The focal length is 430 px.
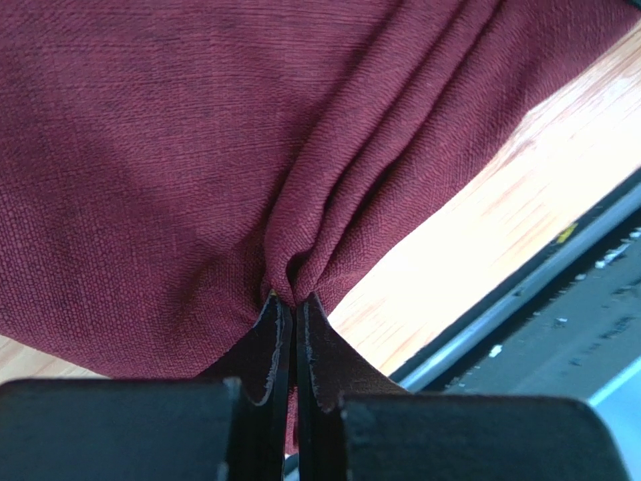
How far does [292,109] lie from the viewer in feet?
0.406

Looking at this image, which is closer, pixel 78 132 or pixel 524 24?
pixel 78 132

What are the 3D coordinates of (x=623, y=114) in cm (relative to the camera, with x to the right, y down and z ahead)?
(12.7, -5.3, 18.9)

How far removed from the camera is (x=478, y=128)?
14.0cm

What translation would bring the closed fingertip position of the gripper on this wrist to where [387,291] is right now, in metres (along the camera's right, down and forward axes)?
(0.036, 0.000, 0.030)

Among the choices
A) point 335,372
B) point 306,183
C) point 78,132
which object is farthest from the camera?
point 306,183

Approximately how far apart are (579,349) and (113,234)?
26.2 cm

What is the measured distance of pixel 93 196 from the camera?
112mm

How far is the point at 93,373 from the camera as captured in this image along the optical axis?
0.449 ft

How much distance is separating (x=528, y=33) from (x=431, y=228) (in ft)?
0.237

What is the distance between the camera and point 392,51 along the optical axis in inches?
4.82

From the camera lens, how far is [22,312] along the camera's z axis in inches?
4.46

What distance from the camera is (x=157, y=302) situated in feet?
0.426

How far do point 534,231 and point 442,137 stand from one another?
93 mm

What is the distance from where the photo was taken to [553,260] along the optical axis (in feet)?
0.775

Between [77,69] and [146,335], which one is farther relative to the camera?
[146,335]

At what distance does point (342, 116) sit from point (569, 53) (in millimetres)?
75

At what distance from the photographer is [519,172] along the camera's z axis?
17.9 centimetres

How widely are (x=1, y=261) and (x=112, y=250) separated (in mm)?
27

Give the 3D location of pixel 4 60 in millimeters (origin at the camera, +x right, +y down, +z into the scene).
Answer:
(-69, -39, 90)

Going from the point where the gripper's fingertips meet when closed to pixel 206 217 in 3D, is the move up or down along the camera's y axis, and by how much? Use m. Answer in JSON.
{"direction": "up", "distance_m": 0.027}

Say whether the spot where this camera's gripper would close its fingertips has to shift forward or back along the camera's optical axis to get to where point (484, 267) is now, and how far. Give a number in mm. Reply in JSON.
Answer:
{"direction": "forward", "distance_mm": 48}

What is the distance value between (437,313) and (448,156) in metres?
0.085

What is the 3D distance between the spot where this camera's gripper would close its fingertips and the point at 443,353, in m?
0.121

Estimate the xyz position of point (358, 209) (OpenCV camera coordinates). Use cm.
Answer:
(1.2, -1.0, 13.7)

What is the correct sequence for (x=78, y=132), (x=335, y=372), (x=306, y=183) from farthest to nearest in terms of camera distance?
(x=306, y=183) → (x=78, y=132) → (x=335, y=372)
